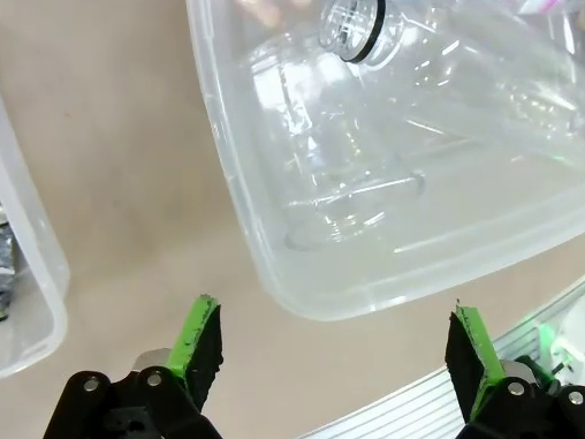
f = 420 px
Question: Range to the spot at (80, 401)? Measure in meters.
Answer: 0.09 m.

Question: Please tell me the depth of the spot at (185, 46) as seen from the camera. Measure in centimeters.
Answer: 33 cm.

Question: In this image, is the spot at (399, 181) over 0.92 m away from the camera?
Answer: No.

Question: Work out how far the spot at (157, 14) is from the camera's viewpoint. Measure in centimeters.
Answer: 32 cm.

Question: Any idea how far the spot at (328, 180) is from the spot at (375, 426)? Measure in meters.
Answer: 0.52 m.

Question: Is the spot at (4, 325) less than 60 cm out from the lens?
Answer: Yes.

